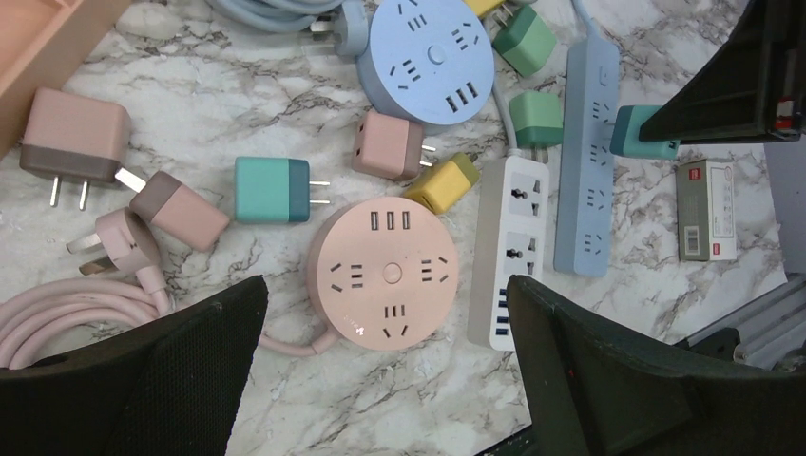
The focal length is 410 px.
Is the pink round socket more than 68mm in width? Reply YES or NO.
YES
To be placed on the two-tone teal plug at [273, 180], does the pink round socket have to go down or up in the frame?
Up
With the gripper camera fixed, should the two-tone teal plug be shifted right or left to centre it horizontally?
Right
